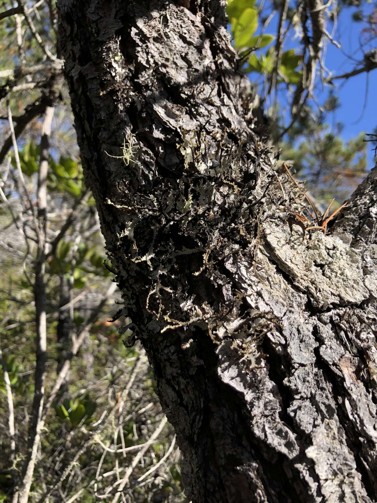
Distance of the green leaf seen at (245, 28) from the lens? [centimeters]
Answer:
52.5cm.
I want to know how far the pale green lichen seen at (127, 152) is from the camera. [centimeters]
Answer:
30.4cm.
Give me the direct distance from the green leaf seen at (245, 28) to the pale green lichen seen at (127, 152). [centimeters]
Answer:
30.3cm.
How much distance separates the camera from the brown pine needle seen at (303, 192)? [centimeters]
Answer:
31.7cm.
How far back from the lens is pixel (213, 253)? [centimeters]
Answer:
28.6cm.
